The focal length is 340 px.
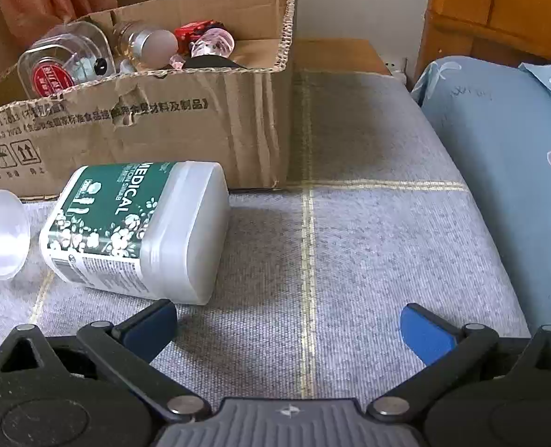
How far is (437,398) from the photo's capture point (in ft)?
0.188

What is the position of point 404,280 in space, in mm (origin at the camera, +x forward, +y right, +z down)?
(159, 62, 28)

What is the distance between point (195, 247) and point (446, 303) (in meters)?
0.117

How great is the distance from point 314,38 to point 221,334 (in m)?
0.353

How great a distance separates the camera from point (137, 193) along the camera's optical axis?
0.476ft

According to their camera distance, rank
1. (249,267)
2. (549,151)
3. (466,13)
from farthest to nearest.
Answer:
(466,13)
(549,151)
(249,267)

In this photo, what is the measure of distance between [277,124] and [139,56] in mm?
203

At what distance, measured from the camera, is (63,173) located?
18.4 centimetres

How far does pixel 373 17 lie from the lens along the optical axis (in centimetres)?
71.9

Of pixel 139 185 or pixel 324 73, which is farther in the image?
pixel 324 73

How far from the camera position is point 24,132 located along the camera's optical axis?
6.30 inches

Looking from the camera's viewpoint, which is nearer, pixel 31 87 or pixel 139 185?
pixel 139 185

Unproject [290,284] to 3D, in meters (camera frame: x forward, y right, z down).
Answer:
(0.161, 0.007, 0.029)

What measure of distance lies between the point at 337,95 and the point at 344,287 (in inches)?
7.10

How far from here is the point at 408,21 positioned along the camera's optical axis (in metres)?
0.709

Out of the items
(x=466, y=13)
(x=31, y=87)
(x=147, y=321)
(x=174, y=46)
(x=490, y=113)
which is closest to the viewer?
(x=147, y=321)

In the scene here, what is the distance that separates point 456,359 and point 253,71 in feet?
0.435

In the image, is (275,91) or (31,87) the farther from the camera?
(31,87)

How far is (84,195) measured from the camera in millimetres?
148

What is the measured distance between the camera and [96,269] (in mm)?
133

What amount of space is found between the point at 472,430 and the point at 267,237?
143 millimetres

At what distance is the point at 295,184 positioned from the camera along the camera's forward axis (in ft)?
0.670

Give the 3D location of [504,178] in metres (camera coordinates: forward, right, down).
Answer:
(0.357, 0.279, -0.056)
